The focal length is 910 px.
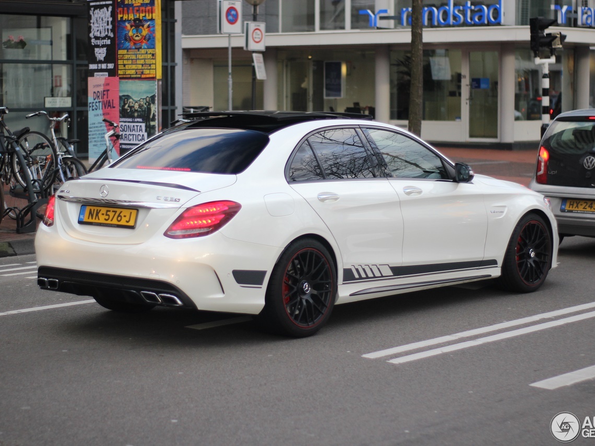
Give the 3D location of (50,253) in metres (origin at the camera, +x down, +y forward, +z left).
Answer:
(0.21, 6.17, 1.68)

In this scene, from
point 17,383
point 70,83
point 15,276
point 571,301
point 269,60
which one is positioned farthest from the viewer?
point 269,60

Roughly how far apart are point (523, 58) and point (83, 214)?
2758cm

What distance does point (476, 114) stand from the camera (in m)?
32.0

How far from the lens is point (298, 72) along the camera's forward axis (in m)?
36.6

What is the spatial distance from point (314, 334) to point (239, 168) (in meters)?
1.30

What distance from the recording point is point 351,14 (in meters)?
33.0

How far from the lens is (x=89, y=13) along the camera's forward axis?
14318 mm

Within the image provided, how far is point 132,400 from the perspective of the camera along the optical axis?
4.84m

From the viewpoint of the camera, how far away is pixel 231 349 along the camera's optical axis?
601cm

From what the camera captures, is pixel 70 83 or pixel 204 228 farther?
pixel 70 83

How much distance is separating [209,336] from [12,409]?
1.88 m

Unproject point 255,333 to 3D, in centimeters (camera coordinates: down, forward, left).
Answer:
(79, 646, 30)

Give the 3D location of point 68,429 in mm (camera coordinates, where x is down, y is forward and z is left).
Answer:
(996, 4389, 1107)

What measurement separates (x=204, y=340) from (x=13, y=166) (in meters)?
7.67

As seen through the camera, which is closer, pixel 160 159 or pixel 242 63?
pixel 160 159

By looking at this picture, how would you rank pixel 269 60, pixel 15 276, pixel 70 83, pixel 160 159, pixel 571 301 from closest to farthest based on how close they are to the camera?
pixel 160 159, pixel 571 301, pixel 15 276, pixel 70 83, pixel 269 60

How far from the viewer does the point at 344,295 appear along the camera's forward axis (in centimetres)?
651

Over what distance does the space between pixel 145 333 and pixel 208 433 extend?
224 centimetres

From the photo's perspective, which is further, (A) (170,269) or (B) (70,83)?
(B) (70,83)

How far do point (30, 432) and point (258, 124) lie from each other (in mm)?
3051

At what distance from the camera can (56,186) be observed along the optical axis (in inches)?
521

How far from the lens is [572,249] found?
11222 mm
